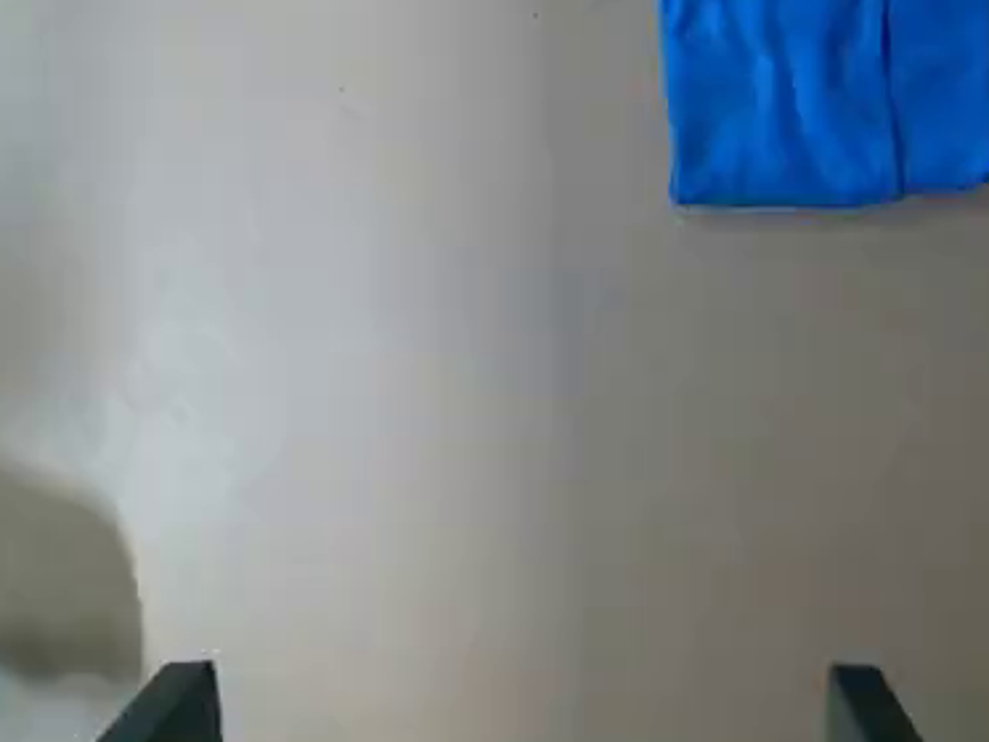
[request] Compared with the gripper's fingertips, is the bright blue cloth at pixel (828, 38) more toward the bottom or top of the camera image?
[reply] top
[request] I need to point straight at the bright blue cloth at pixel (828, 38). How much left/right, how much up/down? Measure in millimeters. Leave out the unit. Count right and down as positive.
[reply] +131, -152
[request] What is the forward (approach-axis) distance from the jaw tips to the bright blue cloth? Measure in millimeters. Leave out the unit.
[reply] 391
